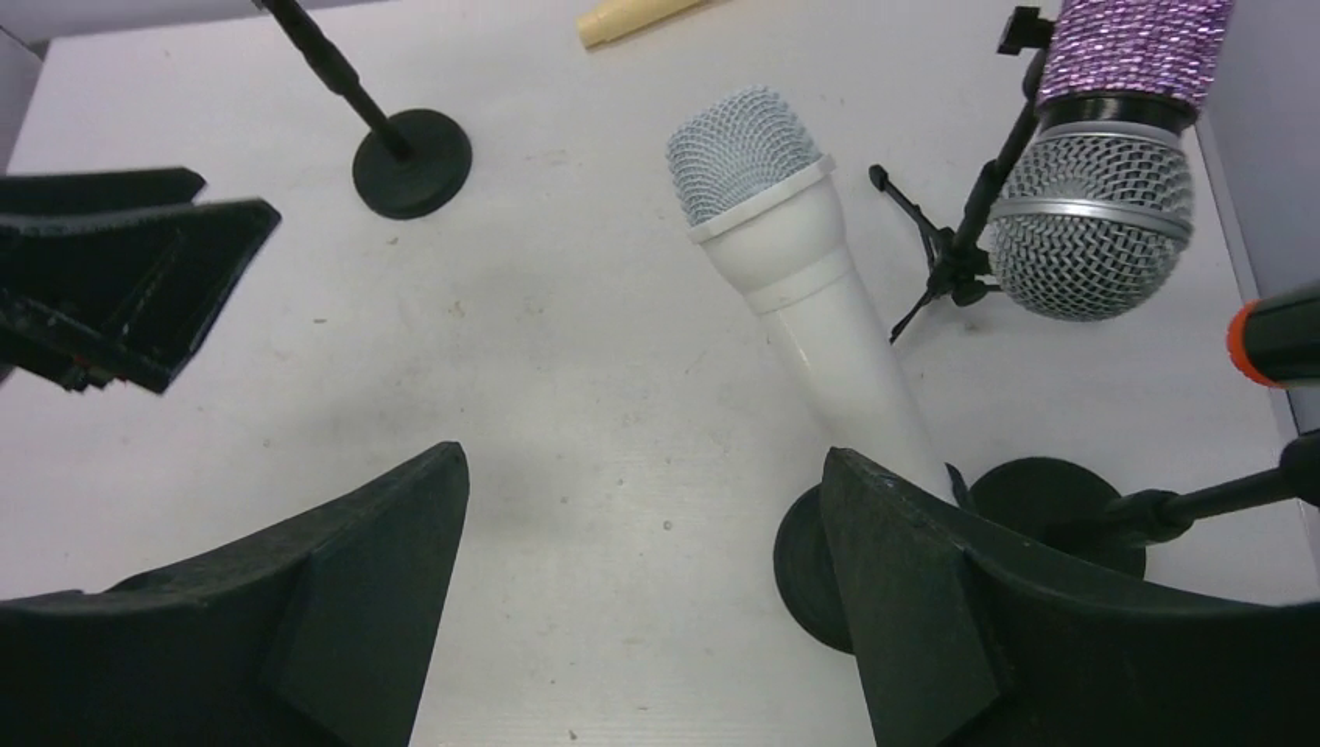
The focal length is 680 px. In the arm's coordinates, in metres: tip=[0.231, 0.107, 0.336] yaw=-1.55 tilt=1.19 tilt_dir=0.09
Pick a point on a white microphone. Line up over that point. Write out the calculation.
White microphone: at (749, 167)
Going straight down, the gripper lands at: (727, 548)
Gap right in the image ≈ 0.027 m
Gap up in the image ≈ 0.085 m
Image right, in the arm's axes = (cos(yaw), sin(yaw)) = (cos(-1.55), sin(-1.55)) = (0.021, -1.000)
Image up, in the arm's axes = (-sin(yaw), cos(yaw)) = (1.000, 0.021)
Move = gap right × image right + gap up × image up = 0.027 × (0.021, -1.000) + 0.085 × (1.000, 0.021) = (0.086, -0.025) m
New position = tip + move = (0.231, 0.107) + (0.086, -0.025) = (0.317, 0.082) m
Distance to move = √(0.086² + (-0.025)²) = 0.090 m
Already lined up (within 0.02 m)? 0.090 ≥ 0.02, so no
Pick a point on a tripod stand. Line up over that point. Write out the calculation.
Tripod stand: at (954, 257)
Going straight down, the gripper lands at: (727, 548)
Gap right in the image ≈ 0.157 m
Gap up in the image ≈ 0.178 m
Image right, in the arm's axes = (cos(yaw), sin(yaw)) = (cos(-1.55), sin(-1.55)) = (0.021, -1.000)
Image up, in the arm's axes = (-sin(yaw), cos(yaw)) = (1.000, 0.021)
Move = gap right × image right + gap up × image up = 0.157 × (0.021, -1.000) + 0.178 × (1.000, 0.021) = (0.181, -0.153) m
New position = tip + move = (0.231, 0.107) + (0.181, -0.153) = (0.412, -0.046) m
Distance to move = √(0.181² + (-0.153)²) = 0.237 m
Already lined up (within 0.02 m)? 0.237 ≥ 0.02, so no
